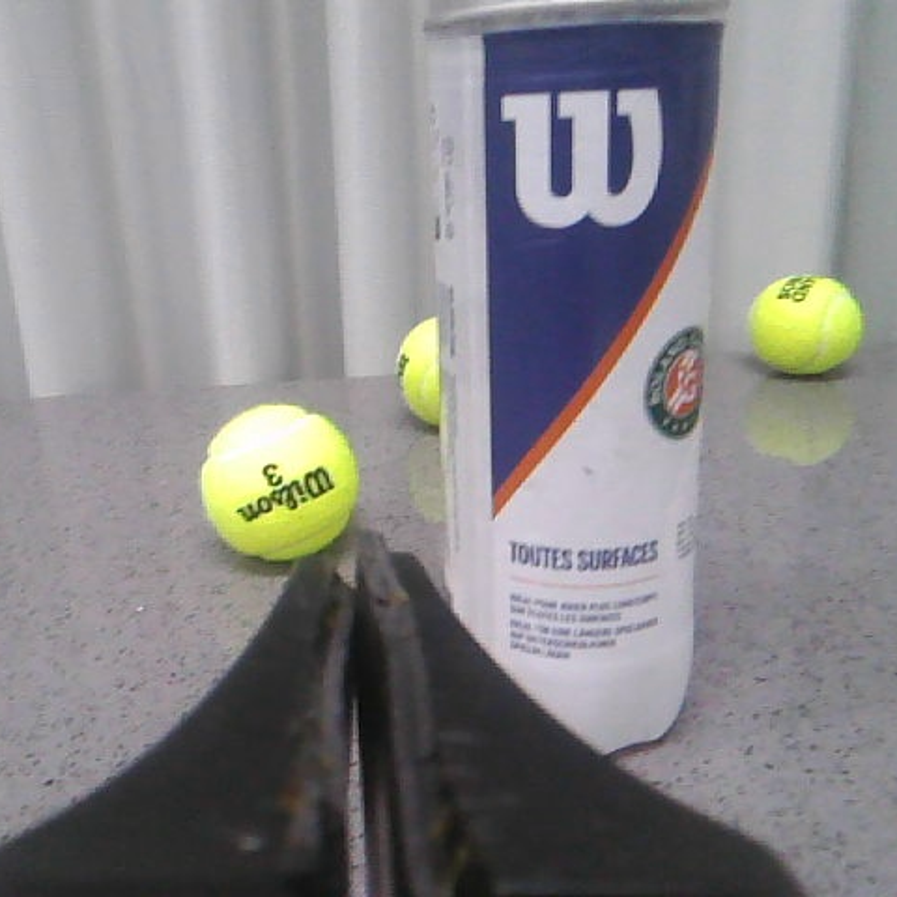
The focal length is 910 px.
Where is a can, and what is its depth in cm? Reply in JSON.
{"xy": [570, 103], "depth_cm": 20.8}
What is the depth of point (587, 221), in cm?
21.6
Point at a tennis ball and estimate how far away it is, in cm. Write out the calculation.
Pixel: (281, 468)
Edge pixels: (200, 482), (357, 482)
Size in the image = 357 - 200 = 157 px
Physical size ~ 6.7 cm
Distance = focal length * physical size / size in the image = 910 * 6.7 / 157 = 38.8 cm
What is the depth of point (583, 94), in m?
0.21
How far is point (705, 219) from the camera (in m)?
0.23
